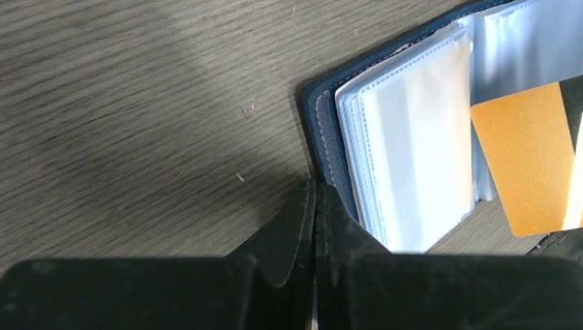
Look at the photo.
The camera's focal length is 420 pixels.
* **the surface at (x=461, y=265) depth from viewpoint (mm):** 34
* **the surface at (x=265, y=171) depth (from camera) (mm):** 140
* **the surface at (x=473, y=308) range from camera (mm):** 31
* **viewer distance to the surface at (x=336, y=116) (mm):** 137
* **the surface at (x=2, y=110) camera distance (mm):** 96
